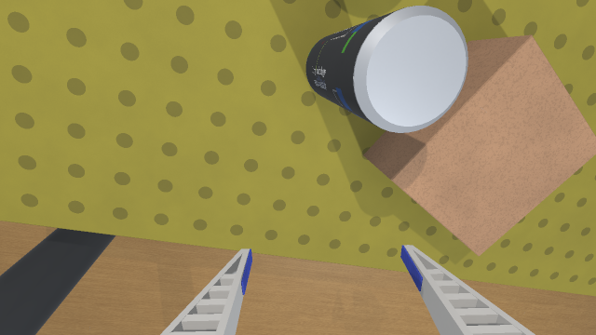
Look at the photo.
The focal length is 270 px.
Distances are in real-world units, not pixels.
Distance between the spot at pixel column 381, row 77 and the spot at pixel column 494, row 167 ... 17.4 cm
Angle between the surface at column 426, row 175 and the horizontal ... 0°
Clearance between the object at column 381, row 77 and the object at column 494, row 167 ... 5.3 cm
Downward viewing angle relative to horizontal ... 67°
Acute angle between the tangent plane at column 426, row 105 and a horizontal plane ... 0°
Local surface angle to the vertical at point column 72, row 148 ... 90°
